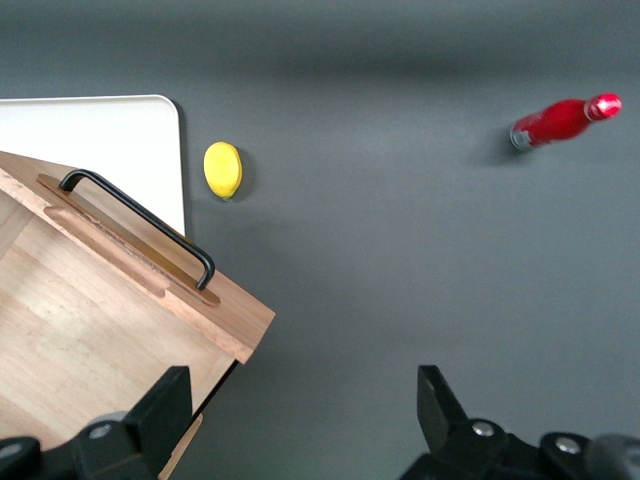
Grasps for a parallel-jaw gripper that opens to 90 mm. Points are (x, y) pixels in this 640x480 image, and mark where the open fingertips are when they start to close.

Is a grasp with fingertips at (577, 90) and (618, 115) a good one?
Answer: Yes

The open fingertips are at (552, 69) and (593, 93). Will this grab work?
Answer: No

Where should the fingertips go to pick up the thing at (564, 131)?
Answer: [[593, 134], [604, 89]]

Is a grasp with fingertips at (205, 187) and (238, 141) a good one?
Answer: Yes

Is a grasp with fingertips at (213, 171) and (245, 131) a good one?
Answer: No

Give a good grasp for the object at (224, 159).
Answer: [[231, 200], [234, 143]]

